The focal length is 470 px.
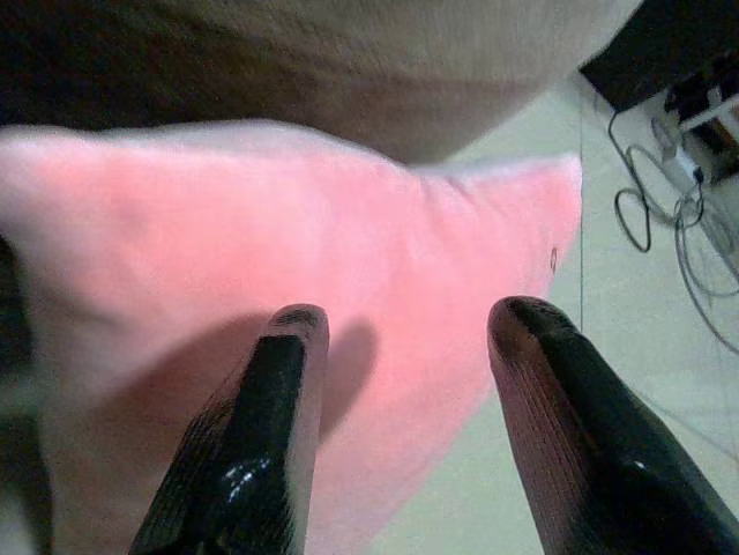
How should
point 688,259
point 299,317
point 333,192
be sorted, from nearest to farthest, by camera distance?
point 299,317 < point 333,192 < point 688,259

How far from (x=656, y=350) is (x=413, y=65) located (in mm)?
991

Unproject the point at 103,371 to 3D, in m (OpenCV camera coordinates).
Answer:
(-0.068, 0.024, 0.119)

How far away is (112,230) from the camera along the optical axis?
0.311 ft

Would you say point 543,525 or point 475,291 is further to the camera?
point 475,291

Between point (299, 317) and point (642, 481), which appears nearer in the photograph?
point (642, 481)

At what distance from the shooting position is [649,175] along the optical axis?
1201mm

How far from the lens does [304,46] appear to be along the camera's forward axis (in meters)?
0.129

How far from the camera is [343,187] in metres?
0.143

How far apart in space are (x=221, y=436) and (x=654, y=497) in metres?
0.056

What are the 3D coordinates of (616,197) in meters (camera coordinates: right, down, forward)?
(0.541, -0.176, 1.031)

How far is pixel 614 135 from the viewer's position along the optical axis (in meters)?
1.126

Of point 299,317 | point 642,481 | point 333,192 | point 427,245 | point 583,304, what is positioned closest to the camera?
point 642,481

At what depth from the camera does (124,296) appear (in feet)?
0.326

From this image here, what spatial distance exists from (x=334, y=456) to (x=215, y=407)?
96 mm

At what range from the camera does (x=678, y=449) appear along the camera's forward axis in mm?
63

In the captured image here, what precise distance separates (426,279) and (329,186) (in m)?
0.051

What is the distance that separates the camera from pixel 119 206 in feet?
0.311

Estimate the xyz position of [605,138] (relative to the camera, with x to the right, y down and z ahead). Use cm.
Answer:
(54.9, -32.4, 109.1)

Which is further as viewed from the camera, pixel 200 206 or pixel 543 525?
pixel 200 206

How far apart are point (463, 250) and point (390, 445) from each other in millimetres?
80

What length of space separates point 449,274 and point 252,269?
0.085m

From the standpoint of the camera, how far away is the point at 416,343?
0.163m
